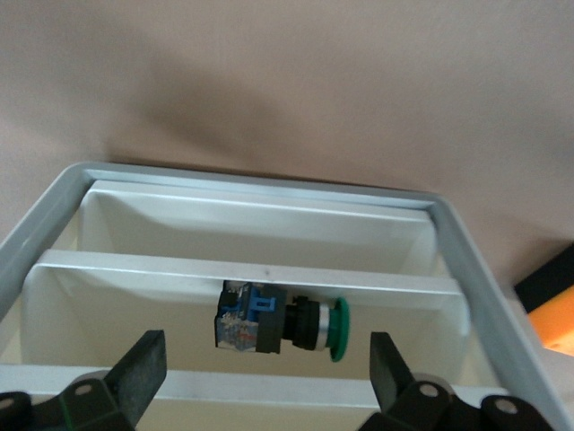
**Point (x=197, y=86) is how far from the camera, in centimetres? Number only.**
22.3

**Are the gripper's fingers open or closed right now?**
Open

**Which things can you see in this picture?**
Green push button, divided white container with grey rim, black gripper fingers, orange and black object

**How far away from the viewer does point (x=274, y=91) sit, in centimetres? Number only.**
22.4

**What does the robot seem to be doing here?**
It seems to be picking up or placing a push button in a divided container.

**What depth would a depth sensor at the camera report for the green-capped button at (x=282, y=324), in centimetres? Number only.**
20.0

